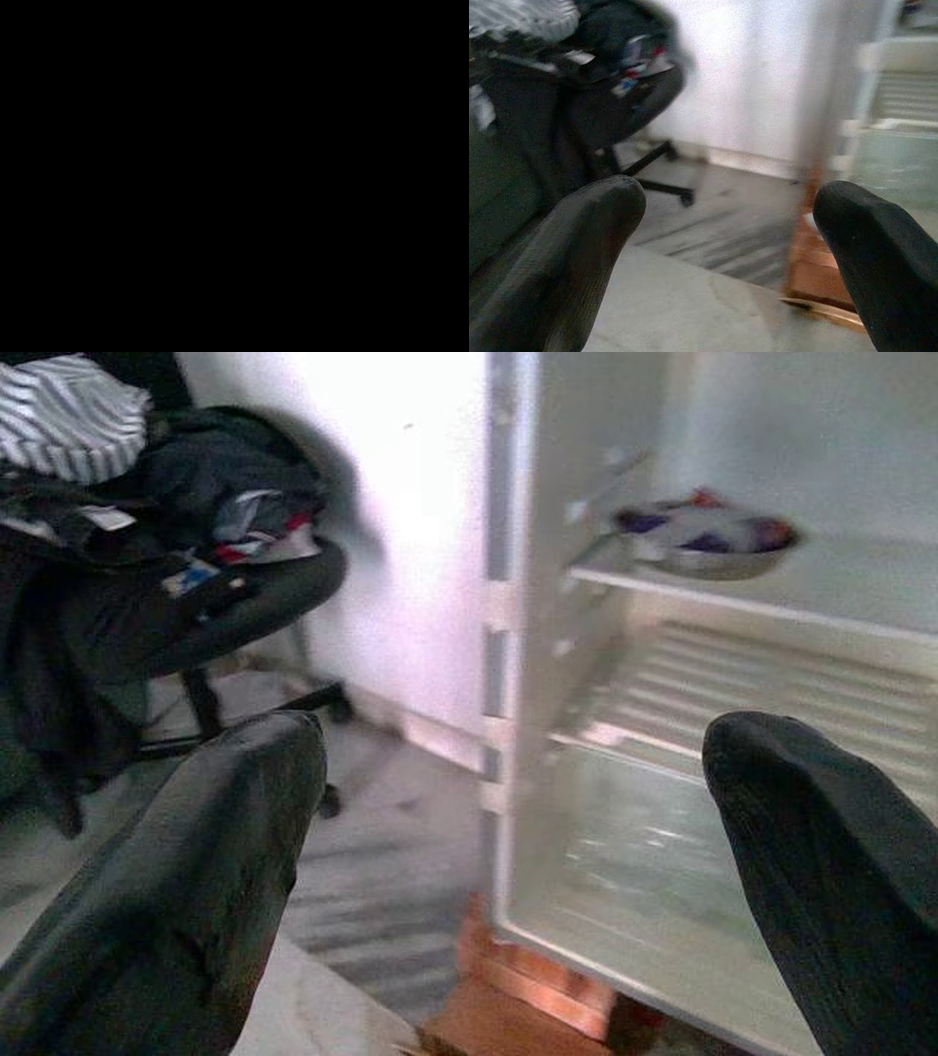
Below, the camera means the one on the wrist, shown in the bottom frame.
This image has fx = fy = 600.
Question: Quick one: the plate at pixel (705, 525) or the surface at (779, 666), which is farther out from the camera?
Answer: the surface at (779, 666)

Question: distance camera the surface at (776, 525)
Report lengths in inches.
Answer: 19.8 in

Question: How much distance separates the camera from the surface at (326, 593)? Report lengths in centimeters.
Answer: 98.0 cm

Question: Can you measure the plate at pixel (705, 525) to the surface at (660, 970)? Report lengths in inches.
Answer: 17.6 in

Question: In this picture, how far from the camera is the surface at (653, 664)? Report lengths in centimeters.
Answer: 65.0 cm

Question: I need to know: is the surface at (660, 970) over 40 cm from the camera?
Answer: yes

